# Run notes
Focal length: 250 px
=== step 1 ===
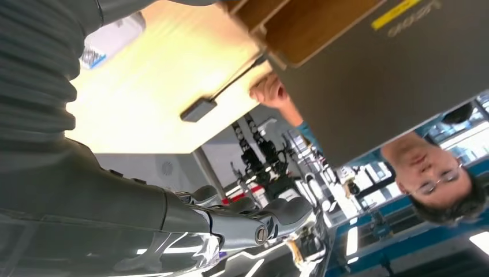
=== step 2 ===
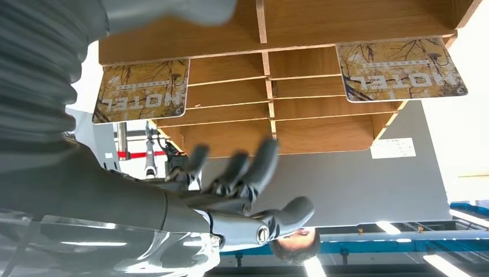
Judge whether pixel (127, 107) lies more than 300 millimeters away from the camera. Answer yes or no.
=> no
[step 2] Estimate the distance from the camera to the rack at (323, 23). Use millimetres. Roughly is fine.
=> approx. 137 millimeters
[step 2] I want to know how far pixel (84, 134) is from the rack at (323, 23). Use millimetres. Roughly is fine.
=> approx. 1613 millimeters
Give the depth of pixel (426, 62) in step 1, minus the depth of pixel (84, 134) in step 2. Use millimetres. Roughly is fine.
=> -1137 millimeters
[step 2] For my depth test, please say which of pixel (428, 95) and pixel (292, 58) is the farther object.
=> pixel (292, 58)
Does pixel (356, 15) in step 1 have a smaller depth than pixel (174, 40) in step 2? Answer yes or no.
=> no
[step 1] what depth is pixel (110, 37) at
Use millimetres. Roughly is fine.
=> approx. 252 millimeters
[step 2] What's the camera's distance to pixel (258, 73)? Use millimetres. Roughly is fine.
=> approx. 166 millimeters
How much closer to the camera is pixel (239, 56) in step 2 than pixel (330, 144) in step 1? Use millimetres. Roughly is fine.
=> 144 millimeters
